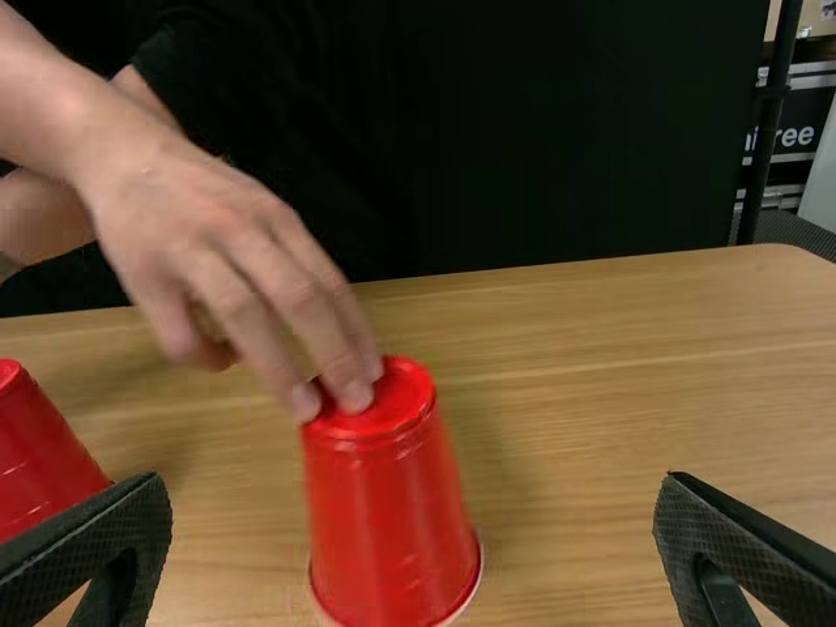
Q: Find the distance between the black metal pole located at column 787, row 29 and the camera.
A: 88 centimetres
